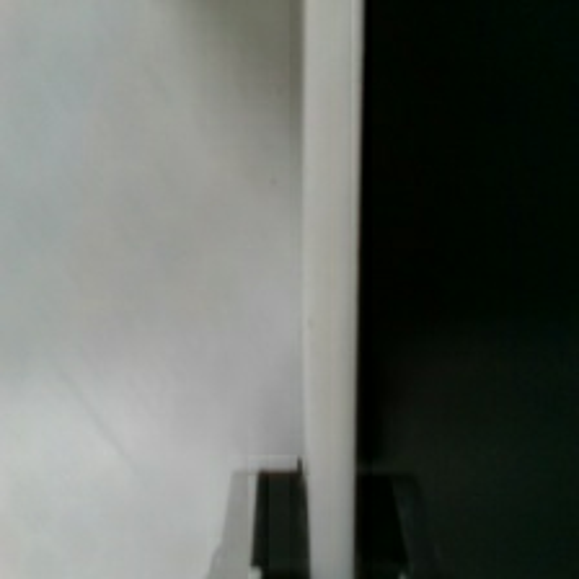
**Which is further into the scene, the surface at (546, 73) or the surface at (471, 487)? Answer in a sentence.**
That would be the surface at (471, 487).

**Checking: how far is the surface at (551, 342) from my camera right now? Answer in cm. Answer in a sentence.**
The depth is 8.8 cm.

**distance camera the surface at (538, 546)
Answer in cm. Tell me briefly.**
Roughly 9.7 cm from the viewpoint.

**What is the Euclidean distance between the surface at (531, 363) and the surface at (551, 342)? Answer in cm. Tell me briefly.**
About 0.5 cm, straight-line.

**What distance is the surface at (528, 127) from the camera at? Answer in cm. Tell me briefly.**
Roughly 8.1 cm from the viewpoint.

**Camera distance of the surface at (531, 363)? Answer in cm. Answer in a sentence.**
It's 9.0 cm away.

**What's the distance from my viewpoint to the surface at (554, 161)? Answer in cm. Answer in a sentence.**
I'd estimate 8.2 cm.

